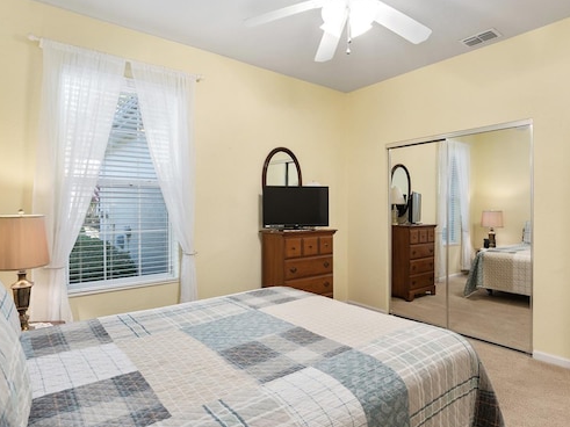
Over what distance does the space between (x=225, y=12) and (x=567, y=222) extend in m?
3.23

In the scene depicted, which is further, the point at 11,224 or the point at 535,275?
the point at 535,275

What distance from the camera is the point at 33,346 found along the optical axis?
61.1 inches

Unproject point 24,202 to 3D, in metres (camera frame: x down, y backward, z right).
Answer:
(-0.08, -2.66, -1.91)

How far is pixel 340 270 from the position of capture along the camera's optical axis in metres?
4.73

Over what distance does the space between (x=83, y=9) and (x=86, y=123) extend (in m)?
0.90

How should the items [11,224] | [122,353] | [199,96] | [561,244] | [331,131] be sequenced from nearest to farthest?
[122,353] → [11,224] → [561,244] → [199,96] → [331,131]

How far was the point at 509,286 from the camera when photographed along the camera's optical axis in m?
3.26

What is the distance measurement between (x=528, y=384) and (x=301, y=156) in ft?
10.0

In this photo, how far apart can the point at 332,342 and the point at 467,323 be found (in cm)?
268

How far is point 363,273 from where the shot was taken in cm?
457

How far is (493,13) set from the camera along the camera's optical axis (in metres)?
2.75

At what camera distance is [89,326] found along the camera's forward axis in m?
1.80

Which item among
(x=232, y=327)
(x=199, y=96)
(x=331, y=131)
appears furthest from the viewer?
(x=331, y=131)

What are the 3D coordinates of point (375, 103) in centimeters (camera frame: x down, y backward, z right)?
(-136, -436, 113)

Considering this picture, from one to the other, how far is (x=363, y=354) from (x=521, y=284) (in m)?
2.54

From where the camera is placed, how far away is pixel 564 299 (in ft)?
9.40

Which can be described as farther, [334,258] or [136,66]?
[334,258]

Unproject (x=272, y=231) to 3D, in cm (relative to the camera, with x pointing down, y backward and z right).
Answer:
(19, -380, -13)

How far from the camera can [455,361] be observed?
145 centimetres

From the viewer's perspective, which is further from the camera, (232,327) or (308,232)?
(308,232)

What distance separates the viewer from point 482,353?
314cm

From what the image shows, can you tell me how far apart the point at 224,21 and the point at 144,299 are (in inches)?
97.6
